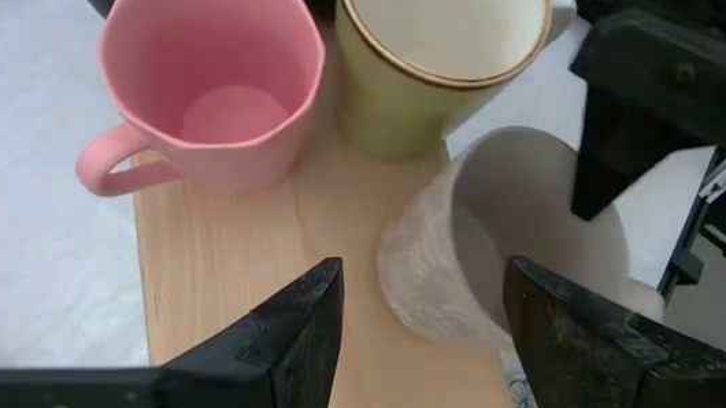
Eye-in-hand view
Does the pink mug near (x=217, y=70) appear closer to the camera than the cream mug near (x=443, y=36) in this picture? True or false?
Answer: false
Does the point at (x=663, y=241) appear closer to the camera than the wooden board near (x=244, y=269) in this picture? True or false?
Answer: false
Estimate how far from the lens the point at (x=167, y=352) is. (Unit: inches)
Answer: about 9.5 inches
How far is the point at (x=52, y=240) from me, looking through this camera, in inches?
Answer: about 15.1 inches
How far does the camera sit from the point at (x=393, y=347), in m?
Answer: about 0.265 meters
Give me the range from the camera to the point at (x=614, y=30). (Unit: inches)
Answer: about 4.6 inches
